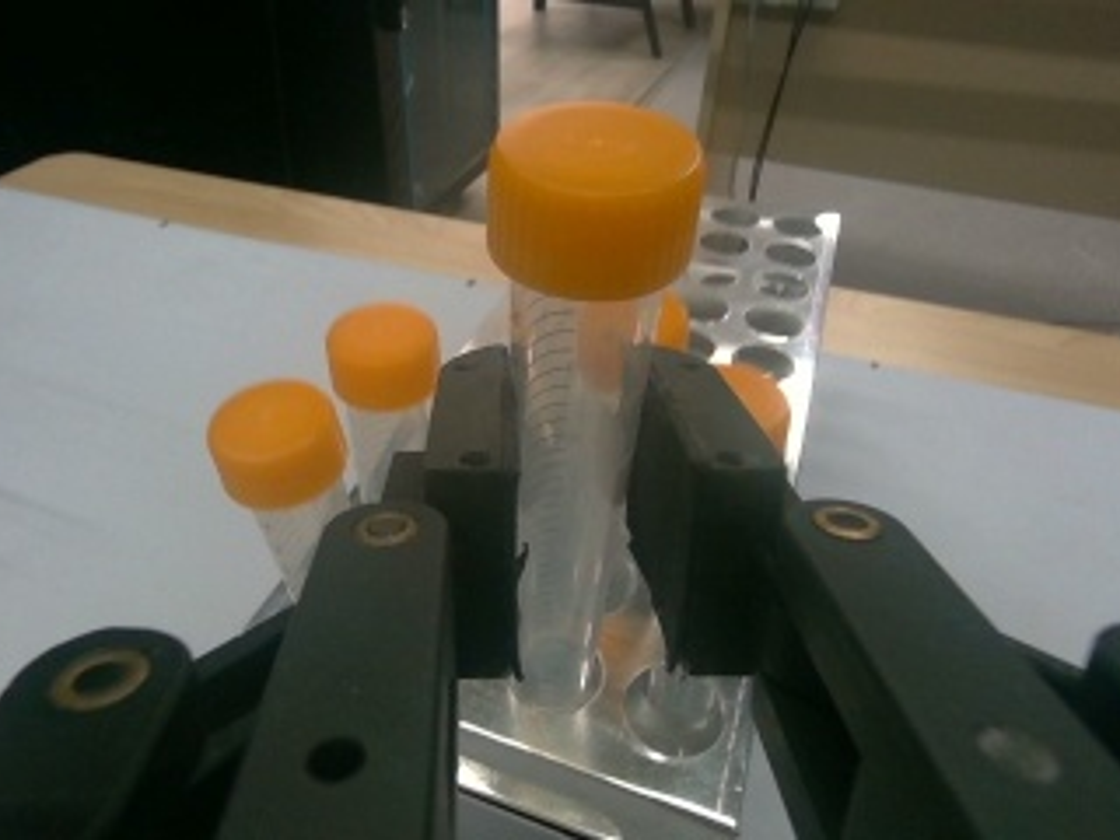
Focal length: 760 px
(1) I'd like to know the width of the orange screw cap seen at (593,162).
a. 1.5 inches
b. 0.7 inches
Solution: b.
(2) Range to the orange-capped tube seen at (278,446)?
a. 10.2 inches
b. 2.1 inches
c. 4.7 inches
Solution: c.
(3) From the camera, how far is the orange screw cap seen at (593,162)?
a. 8.8 inches
b. 4.7 inches
c. 2.5 inches
Solution: c.
